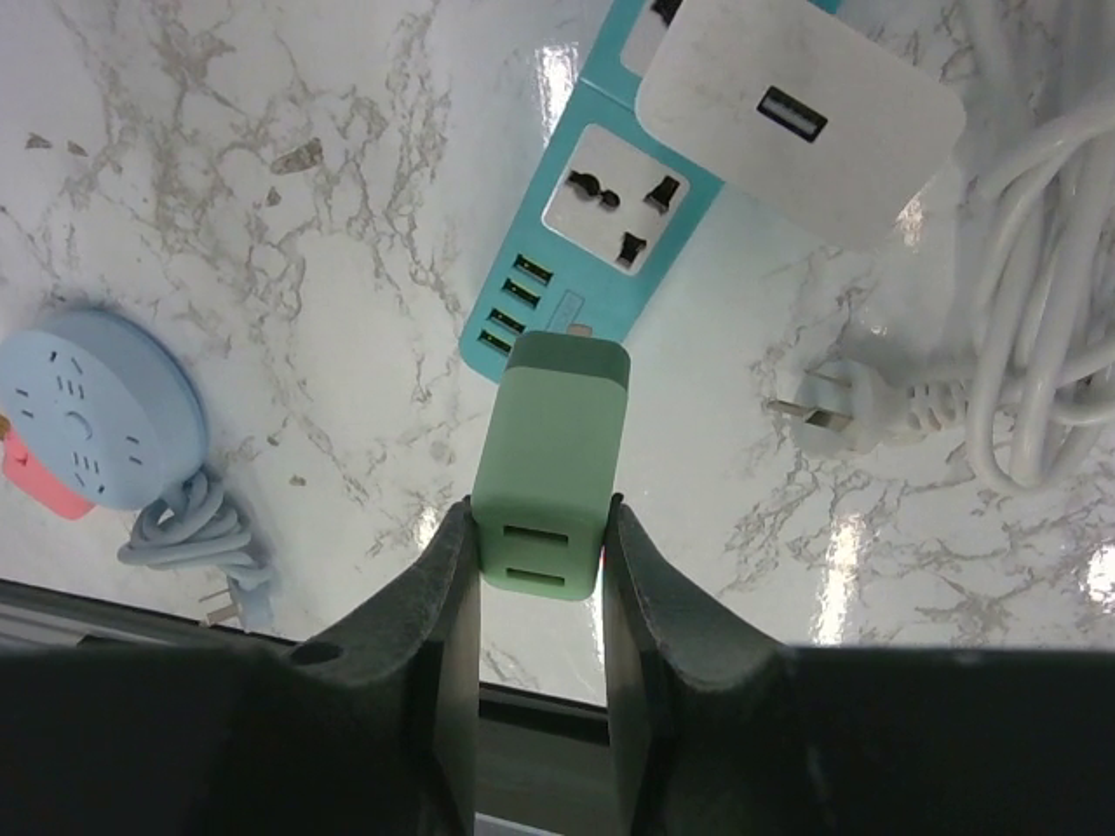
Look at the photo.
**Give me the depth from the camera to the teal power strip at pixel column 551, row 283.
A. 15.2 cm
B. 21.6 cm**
B

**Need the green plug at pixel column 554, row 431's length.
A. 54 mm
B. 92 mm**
A

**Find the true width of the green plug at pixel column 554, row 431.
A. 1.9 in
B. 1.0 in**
B

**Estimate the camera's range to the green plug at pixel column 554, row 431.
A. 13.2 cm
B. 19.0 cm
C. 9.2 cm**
A

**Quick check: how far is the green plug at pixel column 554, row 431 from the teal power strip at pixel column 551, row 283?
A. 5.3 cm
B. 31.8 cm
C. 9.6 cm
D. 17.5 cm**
C

